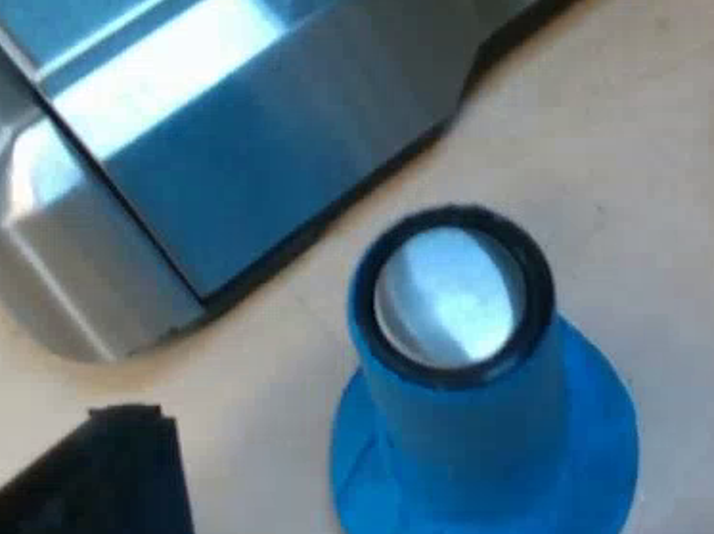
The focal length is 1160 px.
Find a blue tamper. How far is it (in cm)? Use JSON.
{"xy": [483, 469], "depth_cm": 15.4}
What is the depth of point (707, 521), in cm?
19.0
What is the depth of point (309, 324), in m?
0.210
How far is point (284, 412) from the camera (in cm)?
20.2
